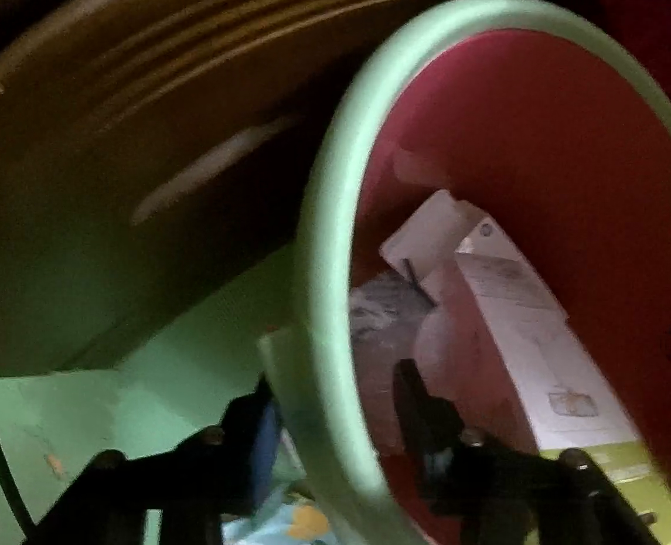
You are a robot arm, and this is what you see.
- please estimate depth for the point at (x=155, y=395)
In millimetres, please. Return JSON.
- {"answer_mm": 290}
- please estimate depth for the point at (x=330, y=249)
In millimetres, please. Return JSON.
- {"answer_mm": 91}
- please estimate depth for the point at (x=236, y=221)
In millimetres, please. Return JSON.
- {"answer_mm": 203}
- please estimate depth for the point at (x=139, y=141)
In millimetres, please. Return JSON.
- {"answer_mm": 88}
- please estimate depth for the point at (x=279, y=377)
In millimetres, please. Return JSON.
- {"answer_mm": 95}
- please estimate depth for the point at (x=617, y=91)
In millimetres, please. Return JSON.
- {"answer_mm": 134}
